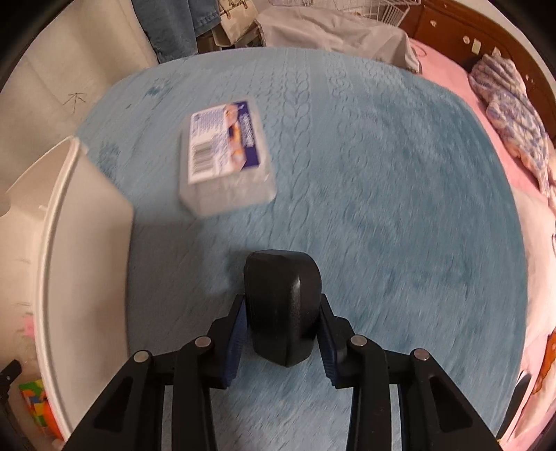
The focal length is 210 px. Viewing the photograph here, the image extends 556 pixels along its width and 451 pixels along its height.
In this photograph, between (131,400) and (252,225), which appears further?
(252,225)

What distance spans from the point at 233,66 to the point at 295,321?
294mm

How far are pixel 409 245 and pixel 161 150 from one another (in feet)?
0.740

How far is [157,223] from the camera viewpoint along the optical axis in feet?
0.476

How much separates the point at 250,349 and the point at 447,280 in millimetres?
154

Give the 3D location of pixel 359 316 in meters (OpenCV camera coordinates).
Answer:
(0.050, 0.046, 0.126)

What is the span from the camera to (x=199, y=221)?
0.475 ft

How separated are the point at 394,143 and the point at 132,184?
0.243 meters

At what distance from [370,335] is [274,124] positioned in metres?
0.182

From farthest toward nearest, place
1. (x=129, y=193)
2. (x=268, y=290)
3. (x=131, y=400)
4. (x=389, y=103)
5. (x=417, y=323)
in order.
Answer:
(x=389, y=103) → (x=129, y=193) → (x=417, y=323) → (x=268, y=290) → (x=131, y=400)

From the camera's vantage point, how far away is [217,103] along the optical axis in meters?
0.179

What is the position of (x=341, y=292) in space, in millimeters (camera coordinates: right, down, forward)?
(38, 30, 131)

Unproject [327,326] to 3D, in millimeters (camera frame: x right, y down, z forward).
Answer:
(20, 35, 85)

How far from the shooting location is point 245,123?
130 millimetres

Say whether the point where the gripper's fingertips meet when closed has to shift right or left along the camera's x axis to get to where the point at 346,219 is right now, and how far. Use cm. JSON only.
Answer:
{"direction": "right", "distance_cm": 4.4}

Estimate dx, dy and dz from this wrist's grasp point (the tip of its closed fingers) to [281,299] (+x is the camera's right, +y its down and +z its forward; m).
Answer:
(-0.001, -0.013, -0.039)

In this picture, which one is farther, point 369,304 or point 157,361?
point 369,304

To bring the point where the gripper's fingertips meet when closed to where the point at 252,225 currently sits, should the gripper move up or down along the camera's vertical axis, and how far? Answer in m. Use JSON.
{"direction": "up", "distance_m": 0.050}

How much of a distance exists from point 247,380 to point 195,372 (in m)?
0.075

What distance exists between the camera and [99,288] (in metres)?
0.098

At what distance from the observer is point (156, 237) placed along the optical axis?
0.142m

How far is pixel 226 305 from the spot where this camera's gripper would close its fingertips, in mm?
36

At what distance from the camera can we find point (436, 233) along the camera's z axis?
140 millimetres

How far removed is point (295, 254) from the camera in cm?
10.4

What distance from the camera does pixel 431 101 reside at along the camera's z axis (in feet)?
0.610

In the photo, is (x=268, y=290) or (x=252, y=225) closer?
(x=268, y=290)

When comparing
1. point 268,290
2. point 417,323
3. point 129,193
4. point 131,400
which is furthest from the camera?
point 129,193
